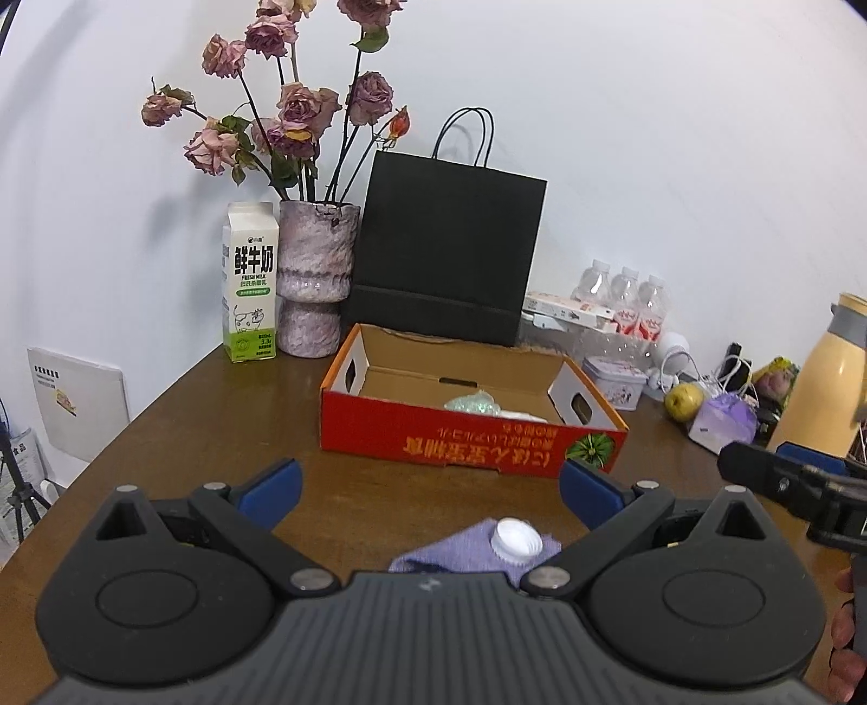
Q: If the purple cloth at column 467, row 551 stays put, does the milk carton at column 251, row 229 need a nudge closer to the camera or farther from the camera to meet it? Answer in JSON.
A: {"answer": "closer"}
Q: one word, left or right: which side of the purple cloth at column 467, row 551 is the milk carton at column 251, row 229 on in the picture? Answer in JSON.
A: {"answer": "left"}
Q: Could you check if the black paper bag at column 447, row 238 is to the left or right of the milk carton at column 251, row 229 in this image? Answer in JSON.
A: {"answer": "right"}
